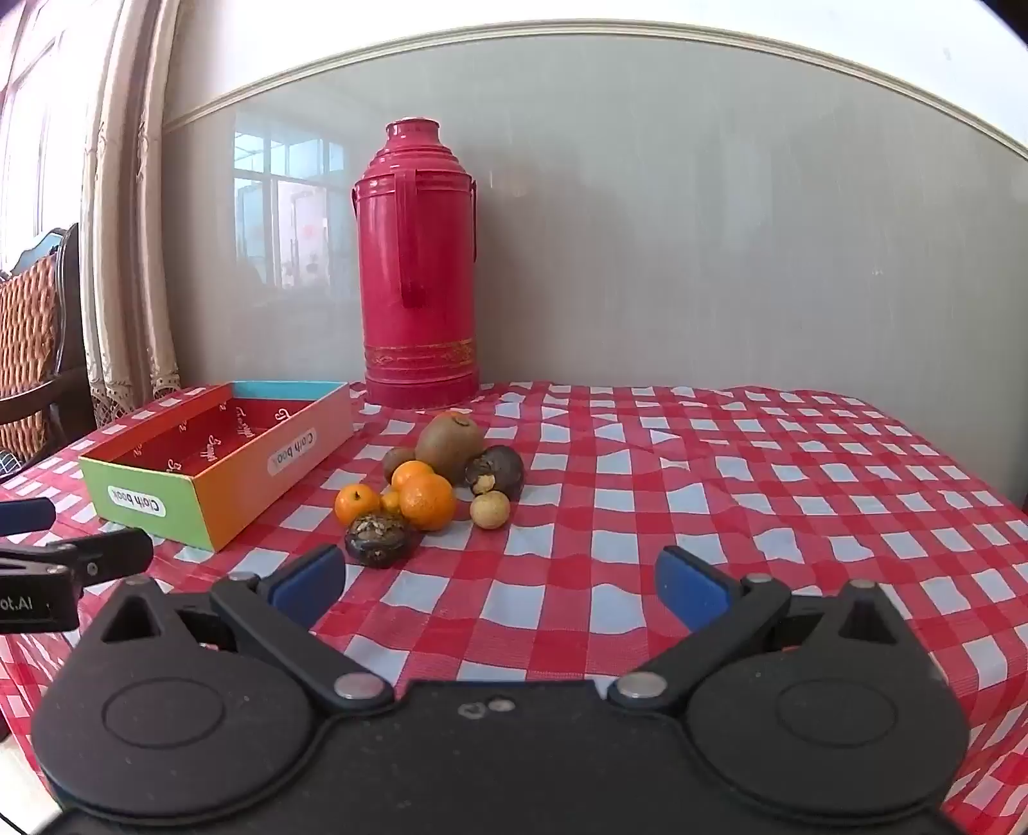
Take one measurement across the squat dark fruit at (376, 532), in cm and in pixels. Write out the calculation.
Physical span ≈ 3.3 cm
Endpoints: (365, 515), (395, 561)
Span in pixels = √((395 − 365)² + (561 − 515)²) = 55 px
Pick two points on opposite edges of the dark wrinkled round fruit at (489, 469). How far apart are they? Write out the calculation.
Physical span ≈ 4.3 cm
Endpoints: (466, 466), (524, 475)
Span in pixels = √((524 − 466)² + (475 − 466)²) = 59 px
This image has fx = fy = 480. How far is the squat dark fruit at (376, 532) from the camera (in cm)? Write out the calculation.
Depth = focal length × physical span / span in pixels = 480 × 3.3 / 55 = 28.8 cm
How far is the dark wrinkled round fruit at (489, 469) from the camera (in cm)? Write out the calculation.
Depth = focal length × physical span / span in pixels = 480 × 4.3 / 59 = 35.0 cm
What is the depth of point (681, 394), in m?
0.590
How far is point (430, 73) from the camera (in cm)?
54.8
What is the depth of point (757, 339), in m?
0.601
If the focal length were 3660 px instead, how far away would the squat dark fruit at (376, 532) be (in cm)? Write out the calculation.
Depth = focal length × physical span / span in pixels = 3660 × 3.3 / 55 = 219.6 cm
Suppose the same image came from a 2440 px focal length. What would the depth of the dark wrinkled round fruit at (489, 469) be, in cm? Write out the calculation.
Depth = focal length × physical span / span in pixels = 2440 × 4.3 / 59 = 177.8 cm
